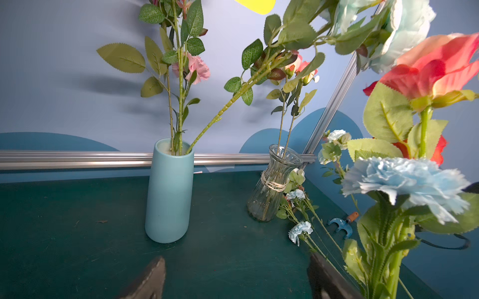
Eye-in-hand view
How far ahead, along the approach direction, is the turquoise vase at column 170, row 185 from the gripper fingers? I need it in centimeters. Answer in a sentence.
The gripper's remaining advance to be level with the turquoise vase at column 170, row 185 is 19.0 cm.
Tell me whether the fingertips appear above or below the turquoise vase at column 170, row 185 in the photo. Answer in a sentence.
In the photo, the fingertips are below the turquoise vase at column 170, row 185.
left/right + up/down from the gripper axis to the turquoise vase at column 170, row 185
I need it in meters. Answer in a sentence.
The sideways and vertical offset from the gripper's axis to the turquoise vase at column 170, row 185 is 0.120 m left and 0.087 m down.
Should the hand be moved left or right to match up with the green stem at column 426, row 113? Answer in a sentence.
With respect to the fingers, the green stem at column 426, row 113 is located on the right.
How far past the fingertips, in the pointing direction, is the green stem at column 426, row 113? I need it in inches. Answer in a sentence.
Along the tool axis, the green stem at column 426, row 113 sits beyond the tool tip by 3.9 in.
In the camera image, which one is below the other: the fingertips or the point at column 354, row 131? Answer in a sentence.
The fingertips appear below the point at column 354, row 131 in the camera image.
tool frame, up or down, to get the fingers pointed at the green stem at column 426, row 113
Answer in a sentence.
For pointing at the green stem at column 426, row 113, the required vertical shift in the gripper frame is up.
